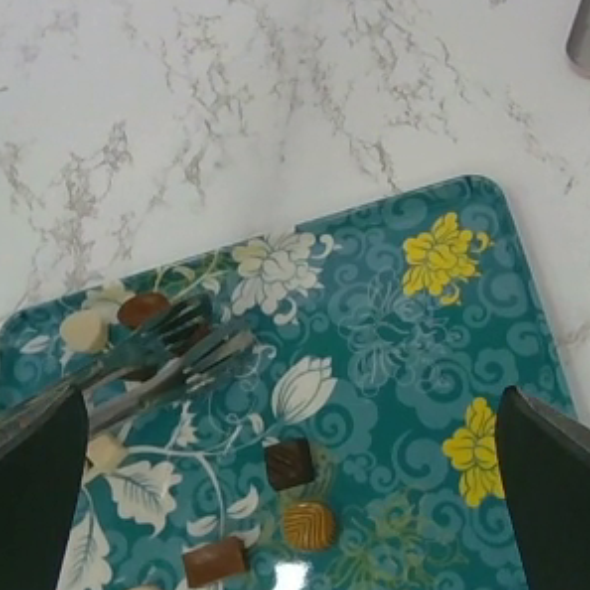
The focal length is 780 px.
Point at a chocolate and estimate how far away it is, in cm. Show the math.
Position in the image: (213, 561)
Endpoints: (186, 572), (246, 551)
Size in pixels = √((246 − 186)² + (572 − 551)²) = 64 px
Physical size ≈ 3.8 cm
Depth = focal length × physical size / size in pixels = 780 × 3.8 / 64 = 46.3 cm
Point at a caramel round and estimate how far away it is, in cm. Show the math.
Position in the image: (306, 521)
Endpoints: (283, 526), (334, 526)
Size in pixels = 334 − 283 = 51 px
Physical size ≈ 2.9 cm
Depth = focal length × physical size / size in pixels = 780 × 2.9 / 51 = 44.4 cm
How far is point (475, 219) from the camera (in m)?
0.50
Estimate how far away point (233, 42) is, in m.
0.65
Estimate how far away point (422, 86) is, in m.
0.56
